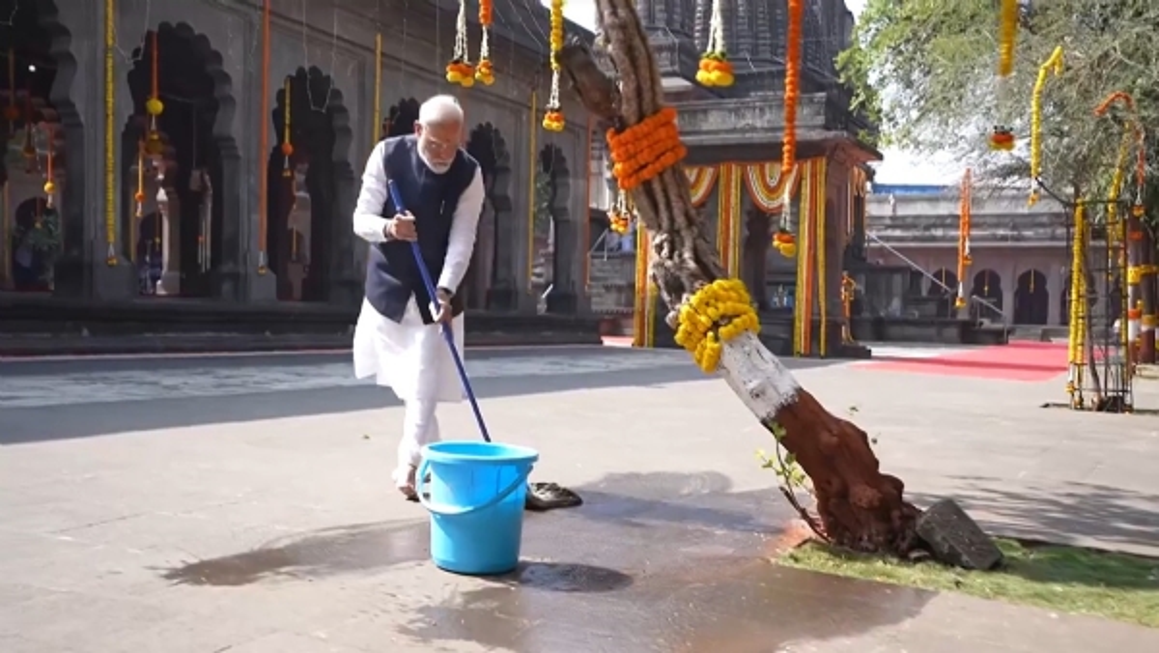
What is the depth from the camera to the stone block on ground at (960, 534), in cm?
416.8
